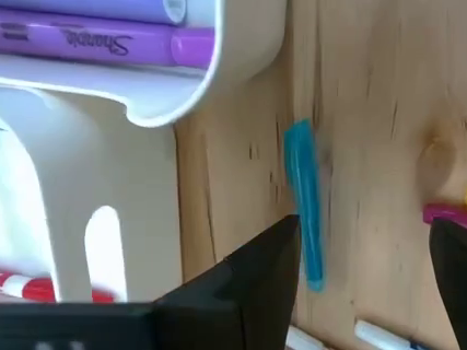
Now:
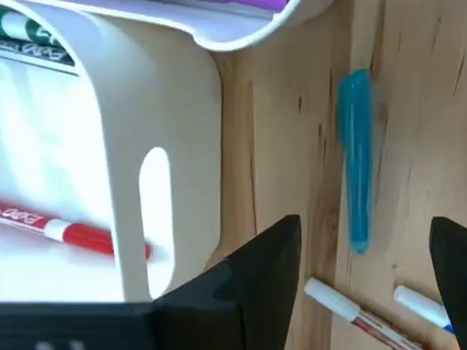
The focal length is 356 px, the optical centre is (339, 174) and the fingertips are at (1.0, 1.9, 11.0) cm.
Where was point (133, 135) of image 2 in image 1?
[78, 194]
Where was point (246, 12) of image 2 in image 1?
[195, 73]
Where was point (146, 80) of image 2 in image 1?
[89, 143]
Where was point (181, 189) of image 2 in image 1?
[132, 243]
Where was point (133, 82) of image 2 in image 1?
[76, 146]
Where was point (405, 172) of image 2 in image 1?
[353, 210]
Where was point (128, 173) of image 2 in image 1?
[72, 230]
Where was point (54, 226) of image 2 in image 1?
[12, 283]
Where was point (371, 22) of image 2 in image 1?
[310, 74]
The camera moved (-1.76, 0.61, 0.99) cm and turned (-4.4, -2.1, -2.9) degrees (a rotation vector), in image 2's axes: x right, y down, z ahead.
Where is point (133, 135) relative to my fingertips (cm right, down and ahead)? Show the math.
Match in image 1: (78, 194)
Lens distortion: small
With the camera's turn undone = (78, 194) rotated by (4.4, 2.1, 2.9) degrees = (98, 154)
Disparity in x = 98 − 133 = -35 px
Pixels from centre = 98 − 339 = -241 px
Depth = (focal length × move right − pixels from centre × move ahead) ÷ disparity = (356 × (-1.76) − (-241) × 0.99) ÷ (-35) = (-626.56 − (-238.59)) ÷ (-35) = -387.97 ÷ (-35) = 11.1 cm
Right of the camera = (x − centre x) × depth ÷ focal length = (133 − 339) × 11.1 ÷ 356 = -6.4 cm
Down from the camera = (y − centre y) × depth ÷ focal length = (135 − 174) × 11.1 ÷ 356 = -1.2 cm
Offset = (right, down, depth) − fingertips = (-6.4, -1.2, 11.1) − (1.0, 1.9, 11.0) = (-7.4, -3.1, 0.1) cm
Between the fingers? no
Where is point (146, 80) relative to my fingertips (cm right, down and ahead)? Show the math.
Match in image 1: (89, 143)
Lens distortion: small
With the camera's turn undone = (89, 143) rotated by (4.4, 2.1, 2.9) degrees = (108, 104)
Disparity in x = 108 − 146 = -38 px
Pixels from centre = 108 − 339 = -231 px
Depth = (focal length × move right − pixels from centre × move ahead) ÷ disparity = (356 × (-1.76) − (-231) × 0.99) ÷ (-38) = (-626.56 − (-228.69)) ÷ (-38) = -397.87 ÷ (-38) = 10.5 cm
Right of the camera = (x − centre x) × depth ÷ focal length = (146 − 339) × 10.5 ÷ 356 = -5.7 cm
Down from the camera = (y − centre y) × depth ÷ focal length = (80 − 174) × 10.5 ÷ 356 = -2.8 cm
Offset = (right, down, depth) − fingertips = (-5.7, -2.8, 10.5) − (1.0, 1.9, 11.0) = (-6.7, -4.7, -0.5) cm
Between the fingers? no
